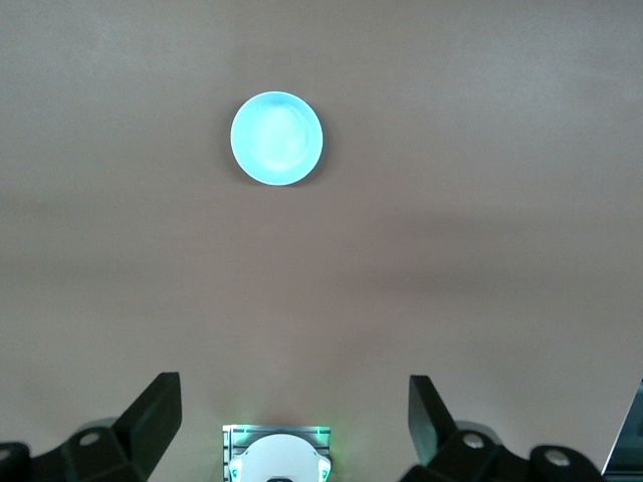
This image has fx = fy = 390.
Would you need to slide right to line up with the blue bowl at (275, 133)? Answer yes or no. No.
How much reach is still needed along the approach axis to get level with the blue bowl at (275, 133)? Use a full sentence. Depth-wise, along the approach, the blue bowl at (275, 133) lies in front of the fingers by 40.4 cm.
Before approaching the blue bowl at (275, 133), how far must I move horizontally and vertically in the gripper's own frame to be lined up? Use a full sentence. Aligning the claw with the blue bowl at (275, 133) in the tool frame takes 5.3 cm to the left and 16.8 cm up.
